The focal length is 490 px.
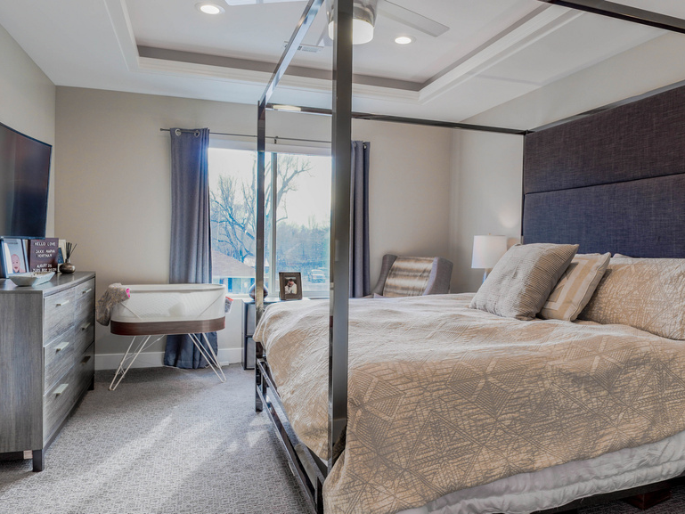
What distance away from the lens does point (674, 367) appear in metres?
1.84

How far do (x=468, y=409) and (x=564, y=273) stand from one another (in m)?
1.39

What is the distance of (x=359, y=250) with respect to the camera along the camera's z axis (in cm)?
497

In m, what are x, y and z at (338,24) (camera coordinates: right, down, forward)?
(-0.01, -0.72, 1.52)

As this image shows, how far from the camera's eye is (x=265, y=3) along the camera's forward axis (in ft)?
9.76

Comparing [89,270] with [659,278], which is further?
[89,270]

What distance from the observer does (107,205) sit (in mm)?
4472

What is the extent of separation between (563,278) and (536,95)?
6.40ft

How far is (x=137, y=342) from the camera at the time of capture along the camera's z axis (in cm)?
453

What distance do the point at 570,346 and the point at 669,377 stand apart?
0.42 meters

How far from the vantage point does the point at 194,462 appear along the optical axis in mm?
2598

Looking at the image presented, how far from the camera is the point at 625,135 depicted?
278cm

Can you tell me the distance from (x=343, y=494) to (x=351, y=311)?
136 centimetres

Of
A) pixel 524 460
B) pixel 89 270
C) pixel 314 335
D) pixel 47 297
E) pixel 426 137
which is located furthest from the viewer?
pixel 426 137

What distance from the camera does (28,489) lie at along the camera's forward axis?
238 cm

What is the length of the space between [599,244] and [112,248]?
3934 millimetres

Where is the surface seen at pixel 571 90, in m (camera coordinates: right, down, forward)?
(1.69, -1.23, 3.49)

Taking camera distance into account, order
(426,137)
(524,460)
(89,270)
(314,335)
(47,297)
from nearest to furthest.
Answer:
(524,460)
(314,335)
(47,297)
(89,270)
(426,137)

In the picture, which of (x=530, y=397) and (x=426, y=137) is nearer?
(x=530, y=397)

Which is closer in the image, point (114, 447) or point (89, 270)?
point (114, 447)

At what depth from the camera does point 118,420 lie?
322 cm

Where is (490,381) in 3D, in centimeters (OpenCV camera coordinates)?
(50, 42, 161)

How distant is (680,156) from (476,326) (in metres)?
1.48
